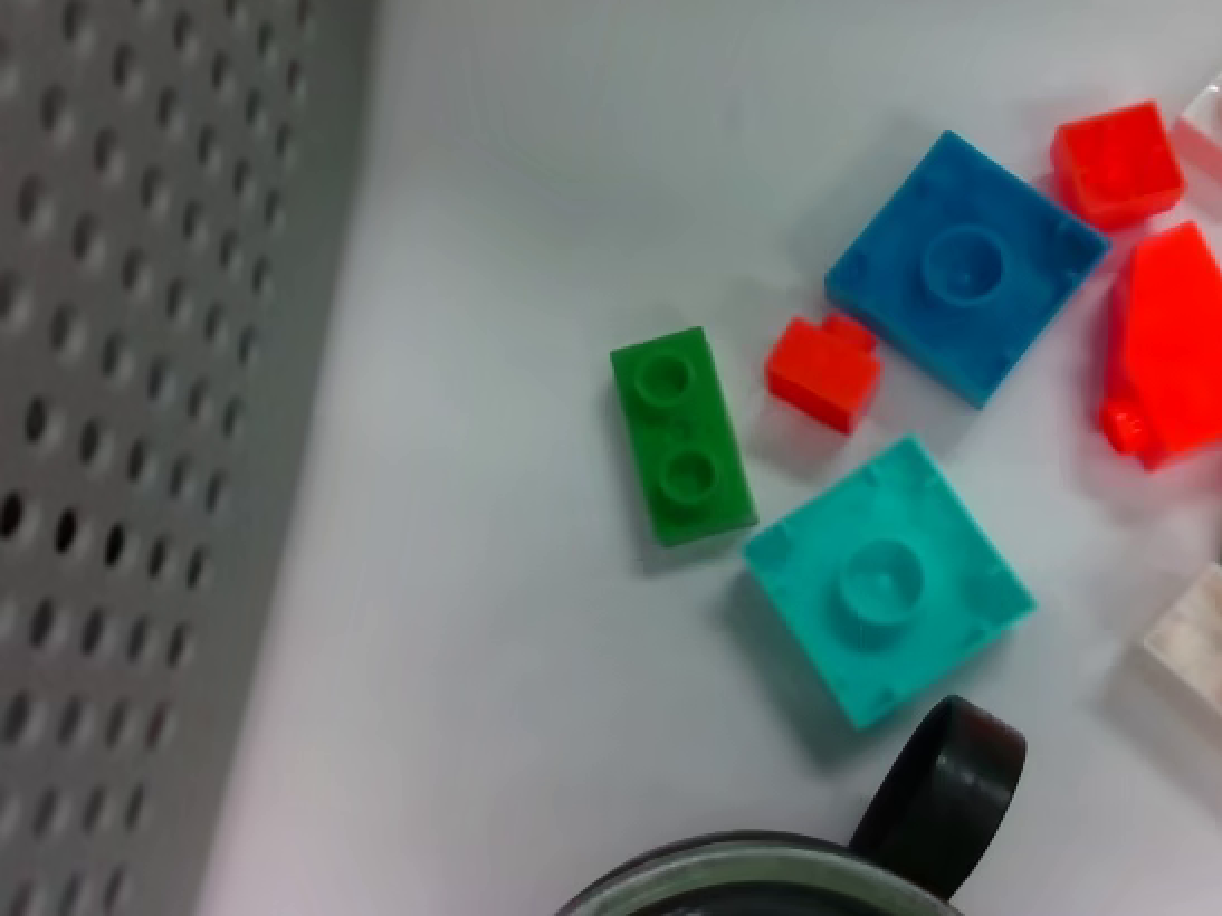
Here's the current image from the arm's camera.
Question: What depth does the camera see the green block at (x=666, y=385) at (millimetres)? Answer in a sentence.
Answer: Along the camera's viewing axis, the green block at (x=666, y=385) is 212 millimetres out.

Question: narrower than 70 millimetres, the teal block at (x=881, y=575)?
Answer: Yep.

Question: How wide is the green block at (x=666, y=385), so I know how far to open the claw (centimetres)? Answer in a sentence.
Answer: The estimated width of the green block at (x=666, y=385) is 1.5 centimetres.

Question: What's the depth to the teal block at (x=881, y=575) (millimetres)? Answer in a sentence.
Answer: The teal block at (x=881, y=575) appears at a camera distance of 201 millimetres.

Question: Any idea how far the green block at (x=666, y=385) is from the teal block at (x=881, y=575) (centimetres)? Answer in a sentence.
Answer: The green block at (x=666, y=385) and the teal block at (x=881, y=575) are 4.4 centimetres apart.

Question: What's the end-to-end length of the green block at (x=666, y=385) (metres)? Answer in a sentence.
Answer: Judging from the image, the green block at (x=666, y=385) is about 0.031 metres long.

